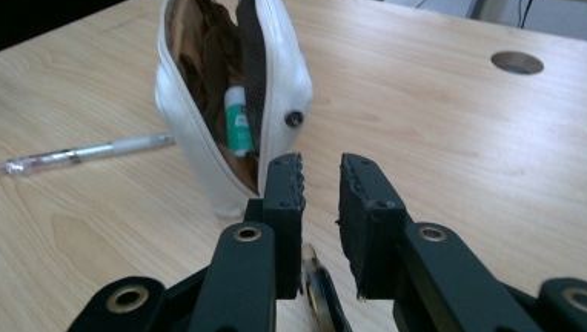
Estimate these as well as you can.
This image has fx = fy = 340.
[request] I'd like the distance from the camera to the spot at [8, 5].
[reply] Approximately 58.7 centimetres.
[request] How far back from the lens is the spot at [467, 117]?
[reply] About 29.3 centimetres from the camera.
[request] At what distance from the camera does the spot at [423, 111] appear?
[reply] Close to 30.1 centimetres.
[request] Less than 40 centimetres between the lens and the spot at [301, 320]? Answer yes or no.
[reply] yes
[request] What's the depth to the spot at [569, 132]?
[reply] 27.3 centimetres, roughly.
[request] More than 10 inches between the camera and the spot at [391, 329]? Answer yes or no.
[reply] no
